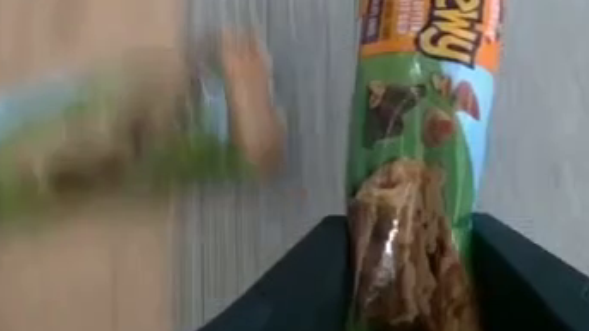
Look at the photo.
closer one (the green-and-orange bar at (419, 175), the surface at (569, 108)):
The green-and-orange bar at (419, 175)
deeper object, the surface at (437, 146) vs the surface at (552, 189):
The surface at (552, 189)
the surface at (358, 117) range from camera:
0.099 metres
the surface at (287, 124) distance from viewpoint:
0.159 metres
farther item, the surface at (170, 242) vs the surface at (425, 78):
The surface at (170, 242)
Euclidean the surface at (425, 78)–the green-and-orange bar at (419, 175):
0.018 metres
